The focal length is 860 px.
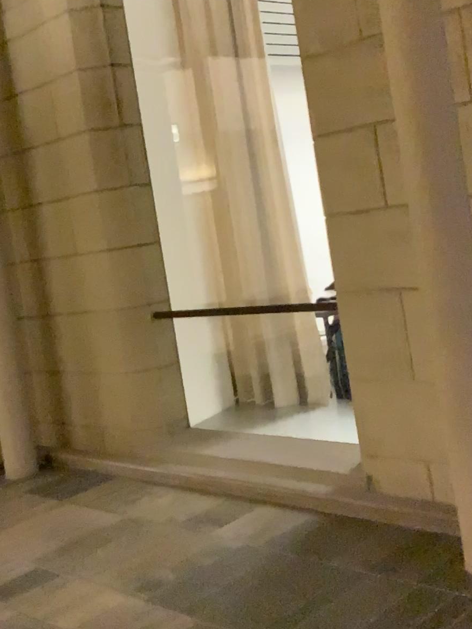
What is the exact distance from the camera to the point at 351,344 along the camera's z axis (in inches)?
168

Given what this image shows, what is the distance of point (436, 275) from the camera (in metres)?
3.07

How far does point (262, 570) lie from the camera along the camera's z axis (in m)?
3.58

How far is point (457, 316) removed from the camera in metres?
3.13

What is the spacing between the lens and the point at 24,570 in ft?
12.9

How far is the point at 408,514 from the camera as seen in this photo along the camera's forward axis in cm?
386

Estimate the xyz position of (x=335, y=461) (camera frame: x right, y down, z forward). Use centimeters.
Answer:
(52, 76, 460)

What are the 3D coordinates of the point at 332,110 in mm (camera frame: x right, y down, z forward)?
(459, -978, 4070)

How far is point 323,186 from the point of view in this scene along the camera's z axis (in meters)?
4.20

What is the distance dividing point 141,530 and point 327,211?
180cm

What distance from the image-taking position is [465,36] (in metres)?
3.49

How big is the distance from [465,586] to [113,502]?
214 cm

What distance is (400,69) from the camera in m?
3.10

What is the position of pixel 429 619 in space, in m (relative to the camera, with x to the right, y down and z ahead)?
(0.64, 1.01, 2.98)
